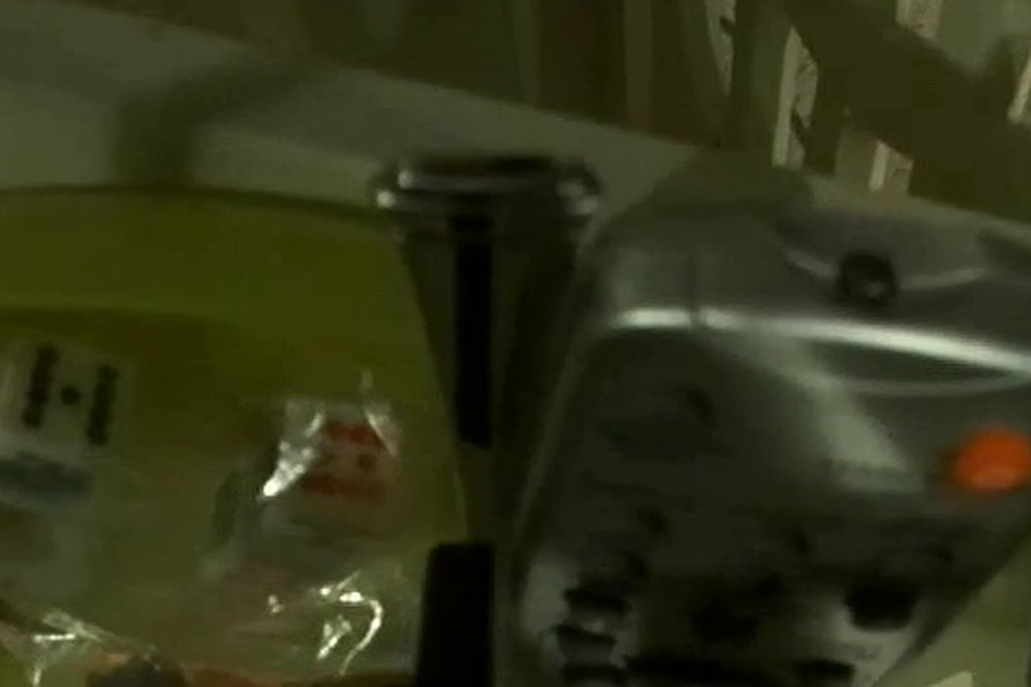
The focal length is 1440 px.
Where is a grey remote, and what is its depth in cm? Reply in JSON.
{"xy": [839, 373], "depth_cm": 11.8}
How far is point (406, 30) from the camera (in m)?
0.481
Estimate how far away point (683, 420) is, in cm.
12.5
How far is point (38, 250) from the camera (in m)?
0.155
